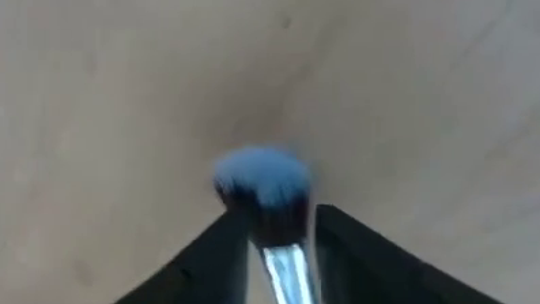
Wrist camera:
Could you figure out which of point (235, 250) and point (518, 56) is farther away?
Answer: Point (518, 56), I'd say.
At what distance from the camera does point (172, 64) appear? A rough figure will do.
Answer: I'd estimate 116 millimeters.
I'm trying to figure out if the shiny ferrule at (284, 269) or point (177, 296) is closer to the camera. Which?
Answer: Closer: point (177, 296)
How far off is point (441, 92) from whoever took this picture? A rough figure will do.
Answer: It's 115 millimeters away.
How far does point (441, 92) sit from the shiny ferrule at (284, 269)? A rough figure will do.
Answer: That's roughly 61 millimeters.
Point (188, 139) and point (388, 289): which is further from the camera?
Answer: Point (188, 139) is more distant.
